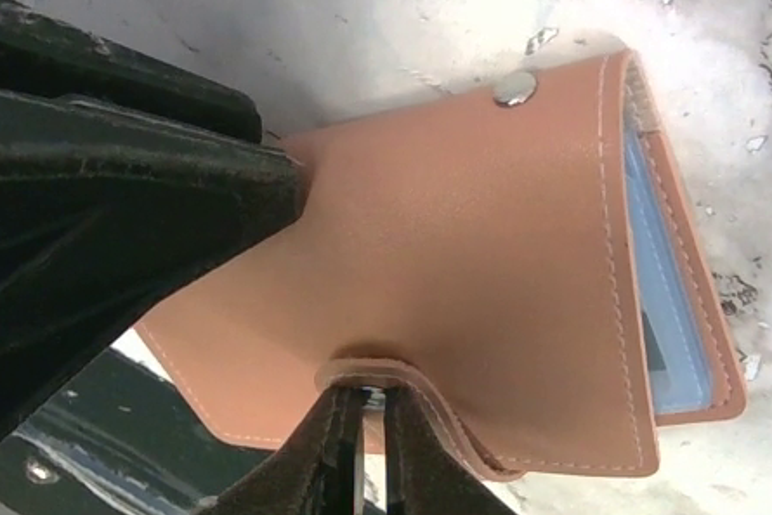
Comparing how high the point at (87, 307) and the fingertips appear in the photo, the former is higher.
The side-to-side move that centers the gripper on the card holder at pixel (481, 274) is 1.9 cm right.
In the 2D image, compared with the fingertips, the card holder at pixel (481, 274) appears higher.
